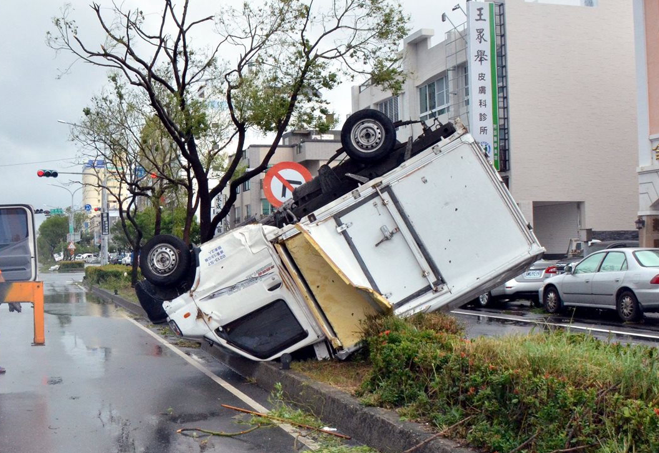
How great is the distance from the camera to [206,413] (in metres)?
7.93

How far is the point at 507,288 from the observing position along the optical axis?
20.2 metres

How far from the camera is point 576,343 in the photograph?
21.3 feet

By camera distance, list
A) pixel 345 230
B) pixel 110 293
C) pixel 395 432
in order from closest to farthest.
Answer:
pixel 395 432 → pixel 345 230 → pixel 110 293

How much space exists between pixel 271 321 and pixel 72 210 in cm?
6315

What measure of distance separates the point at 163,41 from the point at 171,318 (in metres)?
11.5

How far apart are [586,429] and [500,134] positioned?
28.8m

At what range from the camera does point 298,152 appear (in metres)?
54.0

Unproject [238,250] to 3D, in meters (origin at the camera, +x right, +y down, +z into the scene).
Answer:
(-1.06, 0.28, 8.99)

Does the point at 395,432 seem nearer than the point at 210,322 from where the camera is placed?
Yes

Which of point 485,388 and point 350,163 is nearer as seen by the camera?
point 485,388

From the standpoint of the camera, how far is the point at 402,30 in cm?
1794

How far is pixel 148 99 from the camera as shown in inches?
1023

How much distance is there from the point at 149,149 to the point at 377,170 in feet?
62.5

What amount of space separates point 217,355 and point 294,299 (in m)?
3.81

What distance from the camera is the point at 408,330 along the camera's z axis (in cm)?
742

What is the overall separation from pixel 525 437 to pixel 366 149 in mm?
5102

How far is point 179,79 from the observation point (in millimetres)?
19509

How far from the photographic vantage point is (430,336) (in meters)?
7.09

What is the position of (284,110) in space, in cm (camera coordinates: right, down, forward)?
(-106, -270, 1804)

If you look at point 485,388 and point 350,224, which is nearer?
point 485,388

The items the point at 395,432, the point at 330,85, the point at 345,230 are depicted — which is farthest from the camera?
the point at 330,85

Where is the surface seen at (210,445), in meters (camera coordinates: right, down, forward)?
(-1.01, 1.86, 6.58)
